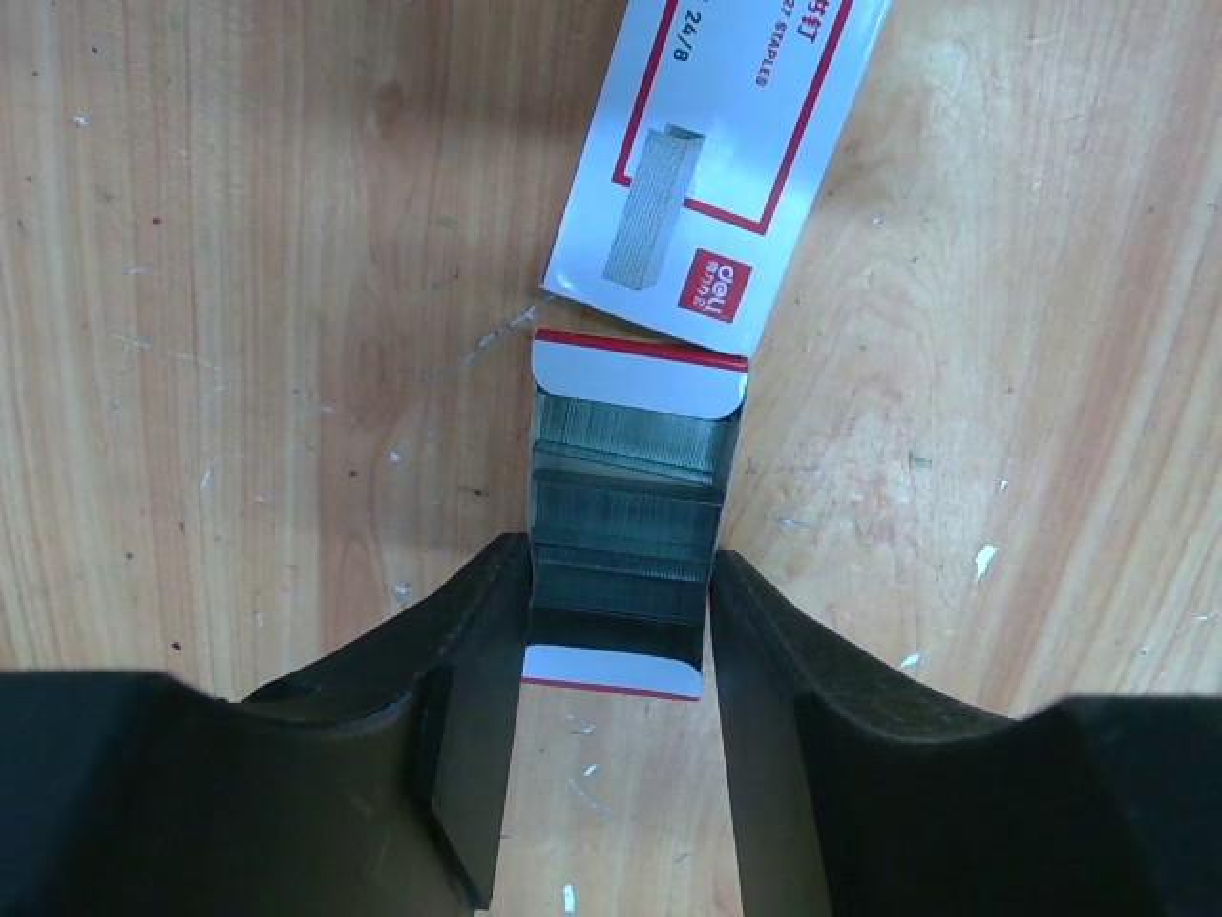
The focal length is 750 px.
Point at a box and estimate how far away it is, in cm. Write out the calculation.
Position in the image: (728, 96)
Edges: (598, 107), (819, 181)
Size in pixels = sqrt((819 - 598)^2 + (181 - 107)^2) = 233 px
True size: about 3.7 cm
Depth = focal length * true size / size in pixels = 750 * 3.7 / 233 = 11.9 cm
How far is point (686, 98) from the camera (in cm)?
11.6
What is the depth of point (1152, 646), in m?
0.15
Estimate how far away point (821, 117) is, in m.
0.12
